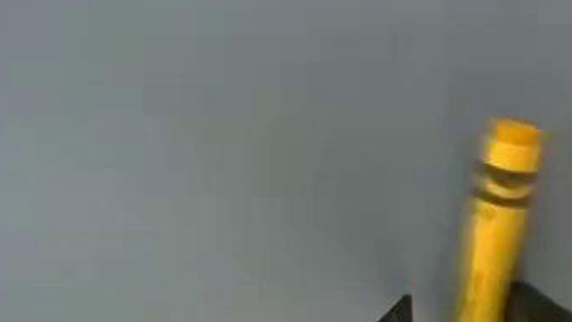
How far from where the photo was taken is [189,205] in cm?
11.4

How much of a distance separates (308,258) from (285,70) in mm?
37

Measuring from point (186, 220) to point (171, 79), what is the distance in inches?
1.09

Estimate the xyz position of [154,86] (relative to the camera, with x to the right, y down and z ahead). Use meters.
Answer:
(-0.023, -0.013, 0.109)

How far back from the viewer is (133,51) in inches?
4.26

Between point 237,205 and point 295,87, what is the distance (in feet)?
0.086

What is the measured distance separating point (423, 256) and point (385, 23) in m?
0.045

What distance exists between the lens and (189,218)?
0.115 m

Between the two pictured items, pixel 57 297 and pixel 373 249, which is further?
pixel 57 297

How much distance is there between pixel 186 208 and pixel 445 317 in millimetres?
57

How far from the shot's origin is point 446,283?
106 mm

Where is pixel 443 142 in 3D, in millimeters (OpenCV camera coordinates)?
(29, -4, 98)

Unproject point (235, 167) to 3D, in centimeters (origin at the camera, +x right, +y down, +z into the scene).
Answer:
(-0.9, 0.1, 11.0)

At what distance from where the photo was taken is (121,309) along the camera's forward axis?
0.125 m

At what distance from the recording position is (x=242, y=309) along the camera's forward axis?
11.8cm

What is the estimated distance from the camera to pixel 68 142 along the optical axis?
117 mm

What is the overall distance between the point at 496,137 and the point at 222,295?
0.213ft

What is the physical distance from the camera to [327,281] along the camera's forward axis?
0.367 ft

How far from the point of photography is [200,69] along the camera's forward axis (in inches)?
4.17

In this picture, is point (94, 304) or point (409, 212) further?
point (94, 304)

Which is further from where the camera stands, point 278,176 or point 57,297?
point 57,297
